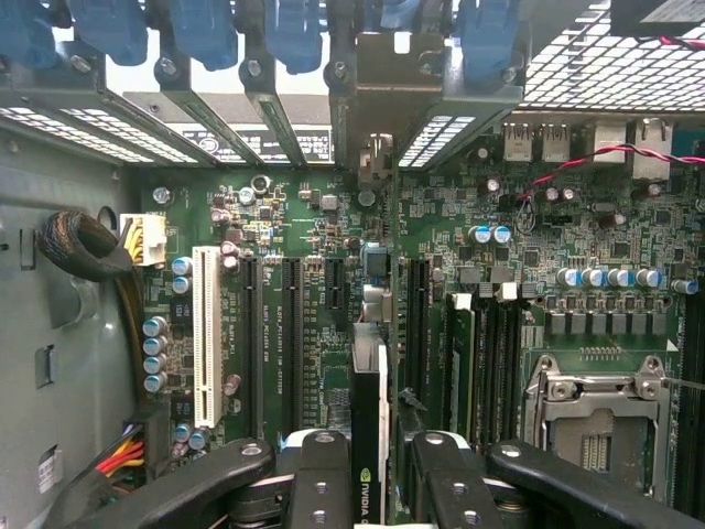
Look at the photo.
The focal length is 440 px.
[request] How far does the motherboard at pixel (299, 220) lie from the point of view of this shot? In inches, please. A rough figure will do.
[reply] 8 inches.
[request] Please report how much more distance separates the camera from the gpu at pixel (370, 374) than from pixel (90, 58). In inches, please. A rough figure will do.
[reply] 1 inch.
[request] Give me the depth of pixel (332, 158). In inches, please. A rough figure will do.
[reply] 8 inches.
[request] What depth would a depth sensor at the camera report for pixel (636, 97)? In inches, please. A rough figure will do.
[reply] 6 inches.
